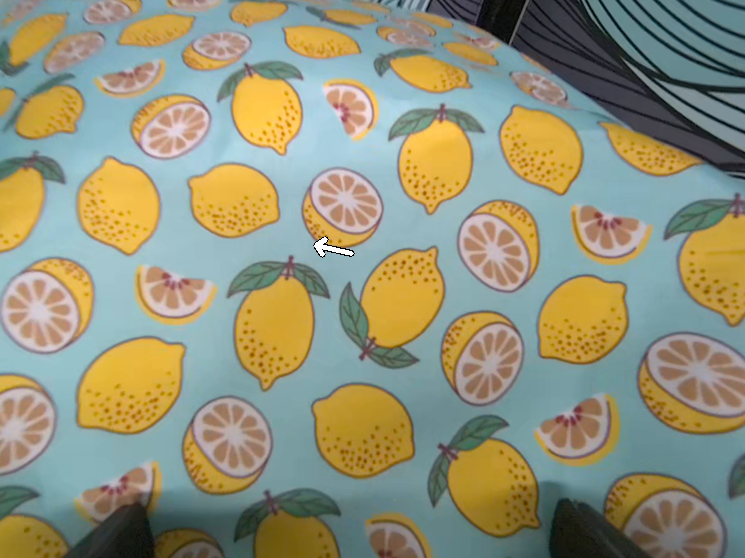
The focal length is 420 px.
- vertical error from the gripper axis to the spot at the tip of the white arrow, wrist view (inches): up by 1.9
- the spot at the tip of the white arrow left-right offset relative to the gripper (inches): left by 0.2
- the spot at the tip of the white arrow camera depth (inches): 4.4
